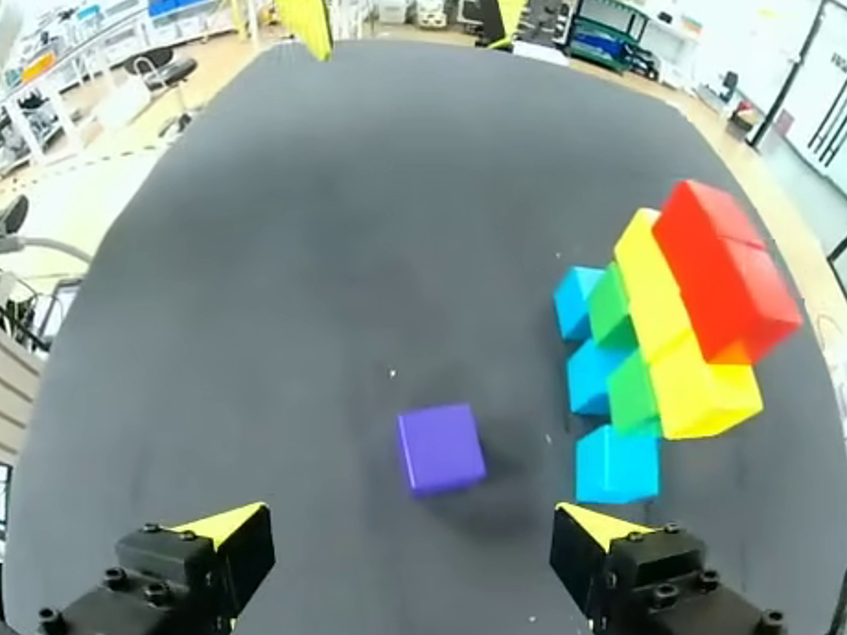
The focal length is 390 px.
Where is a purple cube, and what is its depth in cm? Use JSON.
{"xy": [442, 448], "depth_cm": 14.6}
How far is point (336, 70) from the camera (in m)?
0.35
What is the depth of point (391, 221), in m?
0.24
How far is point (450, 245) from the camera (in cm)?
23.0
